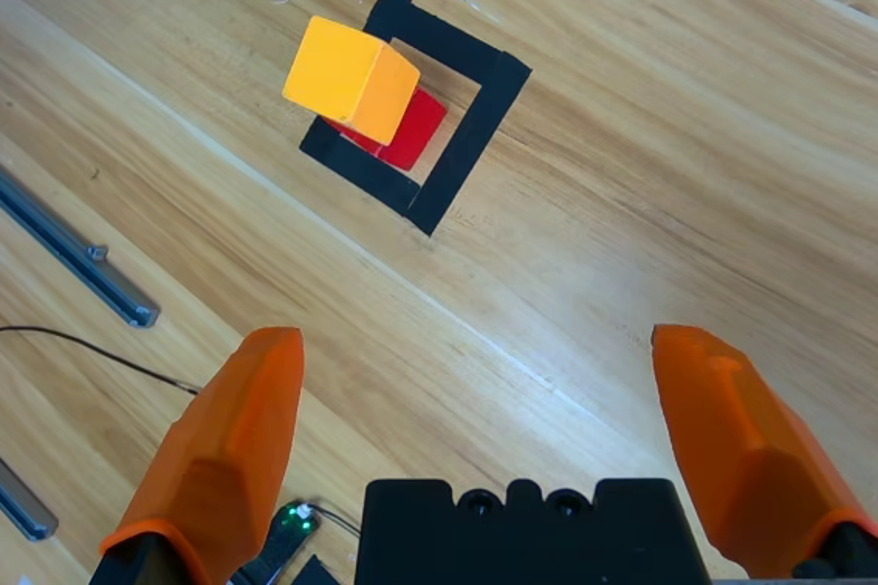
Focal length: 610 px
(1) Judging by the image, how wide do you think the yellow cube is?
[A] 7.8 centimetres
[B] 3.9 centimetres
Solution: B
(2) Depth to the yellow cube, please.
[A] 12.8 centimetres
[B] 3.2 centimetres
[C] 6.4 centimetres
[D] 25.8 centimetres
Solution: D
(3) Roughly how long would you say the yellow cube is?
[A] 5.5 centimetres
[B] 10.8 centimetres
Solution: A
